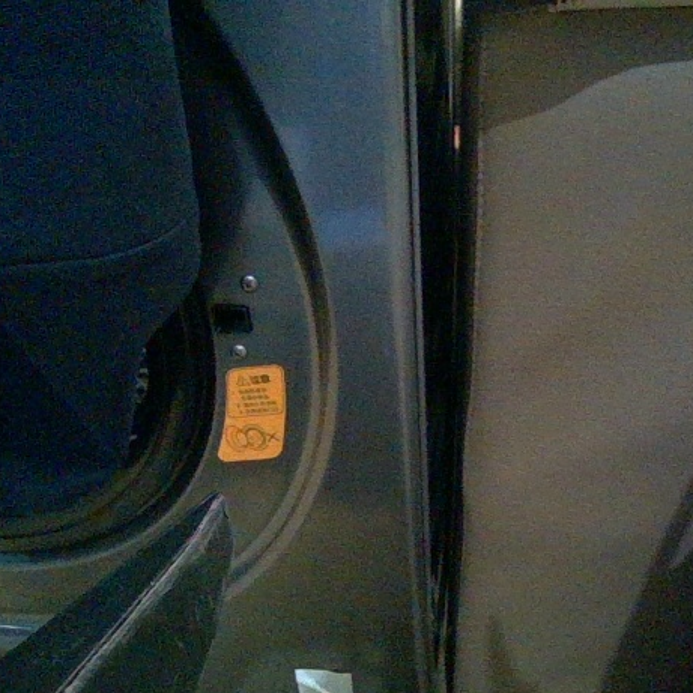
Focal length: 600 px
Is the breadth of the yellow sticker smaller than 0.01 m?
No
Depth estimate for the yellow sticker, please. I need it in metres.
The depth is 0.319 m.
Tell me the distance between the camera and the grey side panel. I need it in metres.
Roughly 0.296 m.
